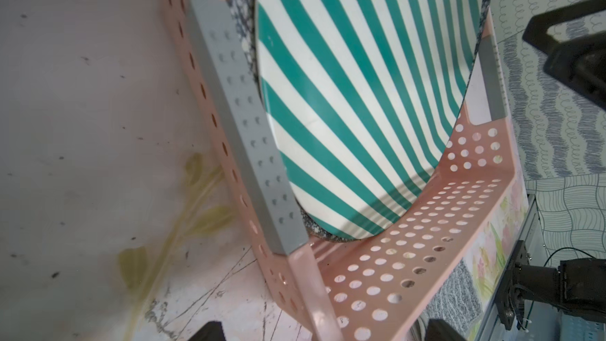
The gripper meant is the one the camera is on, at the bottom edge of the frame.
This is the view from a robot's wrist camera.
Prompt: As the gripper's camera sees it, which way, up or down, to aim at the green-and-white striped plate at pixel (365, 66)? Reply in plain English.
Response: Head up to aim at the green-and-white striped plate at pixel (365, 66).

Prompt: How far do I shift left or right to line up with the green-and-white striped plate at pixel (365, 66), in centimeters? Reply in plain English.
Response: 2.5 cm to the right or so.

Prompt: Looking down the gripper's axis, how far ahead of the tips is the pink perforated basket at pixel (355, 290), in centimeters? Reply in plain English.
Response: Approx. 5.1 cm.

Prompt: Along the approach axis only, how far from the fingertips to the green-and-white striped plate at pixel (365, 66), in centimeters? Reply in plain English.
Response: Something like 10.4 cm.

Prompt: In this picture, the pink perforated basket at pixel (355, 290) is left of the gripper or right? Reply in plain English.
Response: Looks like right.

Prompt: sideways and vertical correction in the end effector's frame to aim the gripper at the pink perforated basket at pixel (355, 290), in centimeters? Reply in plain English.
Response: To center the pink perforated basket at pixel (355, 290) on the tool axis, the gripper moves 2.0 cm to the right and 3.1 cm down.

